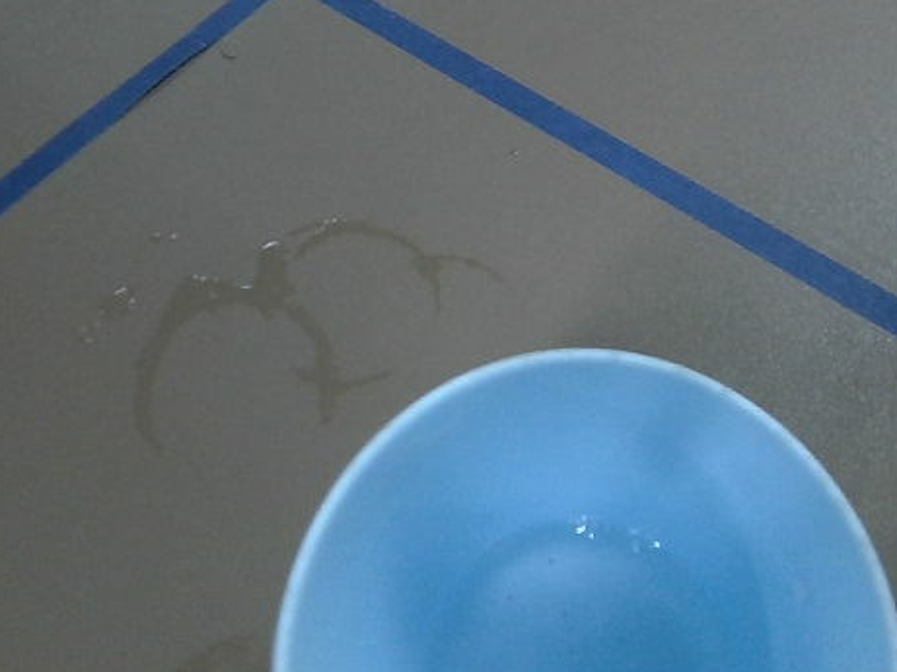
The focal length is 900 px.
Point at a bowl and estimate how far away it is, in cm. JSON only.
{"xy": [574, 521], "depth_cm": 17.7}
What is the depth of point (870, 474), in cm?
20.3
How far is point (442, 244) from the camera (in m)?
0.235
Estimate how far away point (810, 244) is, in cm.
23.4
